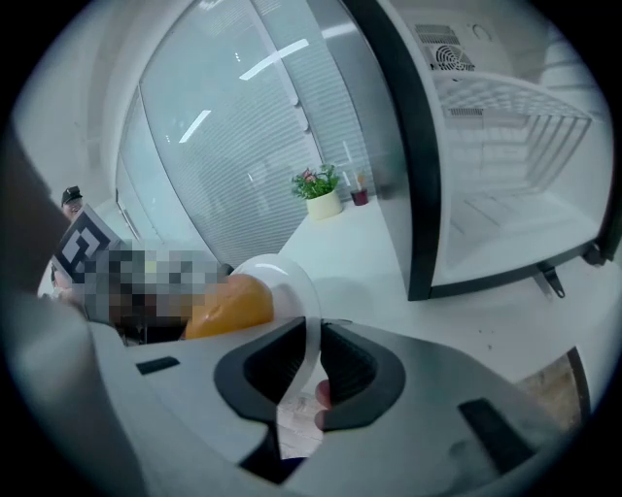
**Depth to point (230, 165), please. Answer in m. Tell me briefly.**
0.635 m from the camera.

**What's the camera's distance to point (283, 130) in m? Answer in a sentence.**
It's about 0.492 m away.

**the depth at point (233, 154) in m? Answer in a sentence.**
The depth is 0.599 m.

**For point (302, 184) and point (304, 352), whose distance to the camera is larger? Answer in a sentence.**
Point (302, 184), it's more distant.

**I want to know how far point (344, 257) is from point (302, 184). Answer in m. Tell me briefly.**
Straight line: 0.310 m.

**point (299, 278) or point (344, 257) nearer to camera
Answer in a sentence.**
Point (299, 278) is nearer the lens.

